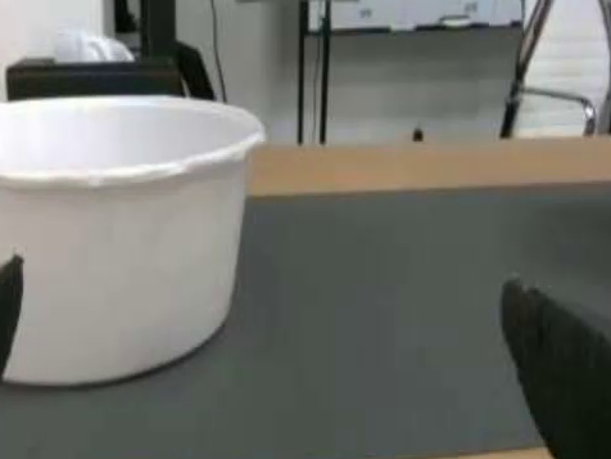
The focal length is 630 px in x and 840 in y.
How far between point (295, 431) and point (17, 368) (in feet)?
0.47

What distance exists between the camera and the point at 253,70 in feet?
9.91

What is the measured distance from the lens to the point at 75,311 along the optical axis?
29.2 centimetres

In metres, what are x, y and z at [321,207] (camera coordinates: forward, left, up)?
(0.627, -0.013, 0.016)

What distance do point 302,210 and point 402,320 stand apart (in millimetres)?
226

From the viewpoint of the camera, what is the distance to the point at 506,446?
300mm

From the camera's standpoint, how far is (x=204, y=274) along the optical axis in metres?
0.34

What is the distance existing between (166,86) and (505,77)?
2929 mm

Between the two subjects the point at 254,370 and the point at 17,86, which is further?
the point at 17,86

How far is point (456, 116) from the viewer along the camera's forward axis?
11.053 ft

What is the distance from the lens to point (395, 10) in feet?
9.76

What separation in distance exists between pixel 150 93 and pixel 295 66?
2.39m

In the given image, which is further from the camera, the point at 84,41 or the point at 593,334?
the point at 84,41

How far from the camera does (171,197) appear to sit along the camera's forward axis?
298 millimetres

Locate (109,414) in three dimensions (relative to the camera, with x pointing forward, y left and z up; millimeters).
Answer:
(293, 96, -68)

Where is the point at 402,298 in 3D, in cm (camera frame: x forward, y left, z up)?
(43.9, -6.4, -3.6)

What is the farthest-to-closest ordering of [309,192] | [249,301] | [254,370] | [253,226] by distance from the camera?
[309,192]
[253,226]
[249,301]
[254,370]

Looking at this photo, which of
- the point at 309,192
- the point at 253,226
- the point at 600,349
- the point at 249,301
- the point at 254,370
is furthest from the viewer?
the point at 309,192

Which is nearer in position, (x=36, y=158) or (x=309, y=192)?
(x=36, y=158)

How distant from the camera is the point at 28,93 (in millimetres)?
685

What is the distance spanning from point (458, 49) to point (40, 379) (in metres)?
3.20

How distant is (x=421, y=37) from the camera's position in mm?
3224

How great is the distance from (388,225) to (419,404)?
0.866ft
